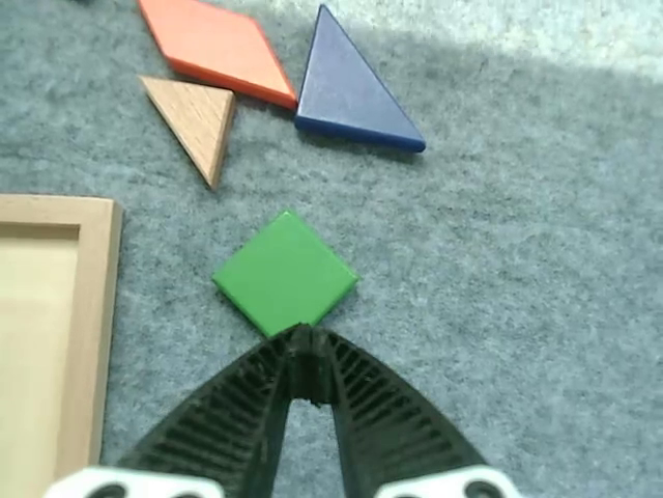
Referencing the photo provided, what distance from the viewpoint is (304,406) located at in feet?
0.52

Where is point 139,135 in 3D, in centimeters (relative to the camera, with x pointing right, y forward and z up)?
(-7.4, 17.1, 4.2)

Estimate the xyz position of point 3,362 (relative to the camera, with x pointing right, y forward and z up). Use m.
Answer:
(-0.112, 0.153, -0.037)

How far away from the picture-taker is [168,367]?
0.16 meters

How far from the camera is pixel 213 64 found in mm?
167

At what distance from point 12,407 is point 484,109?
0.20m

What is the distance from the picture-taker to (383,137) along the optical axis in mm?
168

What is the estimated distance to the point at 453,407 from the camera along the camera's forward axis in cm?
16.4

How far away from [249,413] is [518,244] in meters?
0.12

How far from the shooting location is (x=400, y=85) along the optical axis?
18.1 cm

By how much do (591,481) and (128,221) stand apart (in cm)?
18.6

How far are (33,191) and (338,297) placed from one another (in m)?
0.11

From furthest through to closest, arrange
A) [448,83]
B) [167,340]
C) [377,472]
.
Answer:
[448,83]
[167,340]
[377,472]

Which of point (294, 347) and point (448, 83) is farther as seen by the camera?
point (448, 83)

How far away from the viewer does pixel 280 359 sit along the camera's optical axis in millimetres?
110

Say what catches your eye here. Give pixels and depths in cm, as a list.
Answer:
- orange parallelogram [219,47]: 16.9 cm
- dark blue triangle [347,93]: 16.9 cm
- wood-coloured triangle [198,118]: 16.4 cm

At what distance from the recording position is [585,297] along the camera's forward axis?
17.3cm
